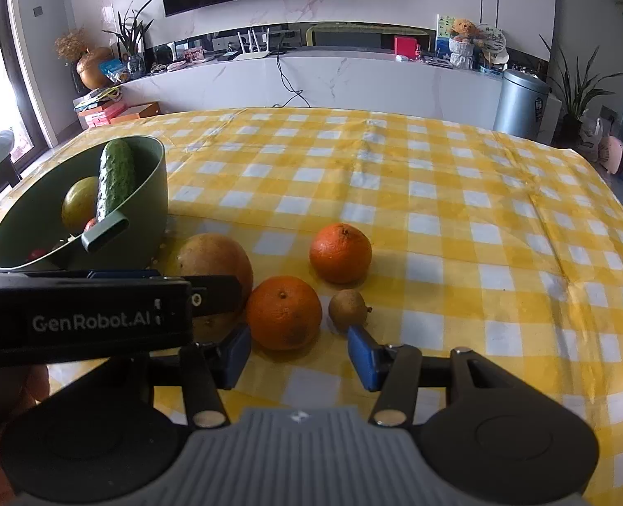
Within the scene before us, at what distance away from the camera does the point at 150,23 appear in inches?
58.13

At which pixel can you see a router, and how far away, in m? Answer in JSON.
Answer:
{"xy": [253, 54], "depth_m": 1.503}

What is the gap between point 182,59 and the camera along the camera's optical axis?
67.22 inches

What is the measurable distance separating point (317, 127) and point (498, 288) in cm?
33.4

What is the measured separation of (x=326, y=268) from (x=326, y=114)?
0.343 m

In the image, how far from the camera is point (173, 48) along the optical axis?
1.670 m

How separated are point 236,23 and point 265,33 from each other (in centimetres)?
22.3

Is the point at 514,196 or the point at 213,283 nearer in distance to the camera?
the point at 213,283

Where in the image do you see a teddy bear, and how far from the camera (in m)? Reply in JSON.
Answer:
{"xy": [463, 29], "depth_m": 1.184}

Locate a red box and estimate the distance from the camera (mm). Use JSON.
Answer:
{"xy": [406, 46], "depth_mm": 1347}

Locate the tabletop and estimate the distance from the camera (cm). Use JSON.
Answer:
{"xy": [428, 194], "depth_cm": 30.2}

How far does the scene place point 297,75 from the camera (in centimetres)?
147.2

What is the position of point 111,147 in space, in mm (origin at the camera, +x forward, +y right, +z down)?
(248, -198, -106)

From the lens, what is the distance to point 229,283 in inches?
5.90

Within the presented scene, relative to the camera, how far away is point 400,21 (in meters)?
1.317

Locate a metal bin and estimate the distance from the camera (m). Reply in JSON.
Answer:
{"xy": [518, 103], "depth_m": 1.061}

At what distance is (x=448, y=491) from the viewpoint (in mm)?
34

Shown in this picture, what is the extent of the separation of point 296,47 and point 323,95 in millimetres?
425

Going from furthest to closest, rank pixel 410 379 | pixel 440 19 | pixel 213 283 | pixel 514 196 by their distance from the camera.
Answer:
pixel 440 19
pixel 514 196
pixel 213 283
pixel 410 379

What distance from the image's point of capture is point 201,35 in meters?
1.570

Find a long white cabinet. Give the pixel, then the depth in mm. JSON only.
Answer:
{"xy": [346, 82], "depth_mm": 1449}

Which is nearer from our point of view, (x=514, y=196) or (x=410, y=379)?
(x=410, y=379)

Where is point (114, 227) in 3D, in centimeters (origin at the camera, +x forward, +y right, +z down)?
(16.0, -11.9, -1.6)
